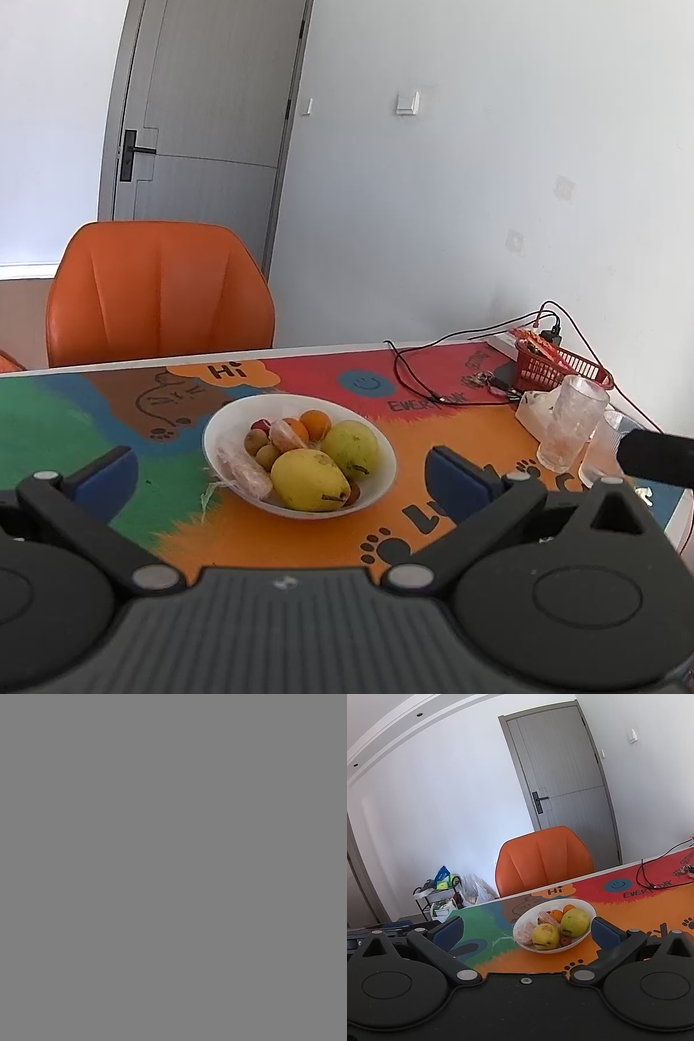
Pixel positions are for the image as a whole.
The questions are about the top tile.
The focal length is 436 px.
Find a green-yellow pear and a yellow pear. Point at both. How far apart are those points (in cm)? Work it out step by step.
Green-yellow pear: at (349, 444), depth ≈ 41.7 cm
Yellow pear: at (309, 478), depth ≈ 36.2 cm
Gap in the image plane ≈ 4.6 cm
Depth gap = 41.7 − 36.2 = 5.5 cm
Straight-line distance = √(gap in the image plane² + depth gap²) = √(4.6² + 5.5²) = 7.2 cm
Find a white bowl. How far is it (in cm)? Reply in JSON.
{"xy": [366, 485], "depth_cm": 41.8}
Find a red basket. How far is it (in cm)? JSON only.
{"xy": [564, 361], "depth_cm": 69.7}
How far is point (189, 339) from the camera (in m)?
0.914
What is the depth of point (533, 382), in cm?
72.6
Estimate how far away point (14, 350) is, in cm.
165.8
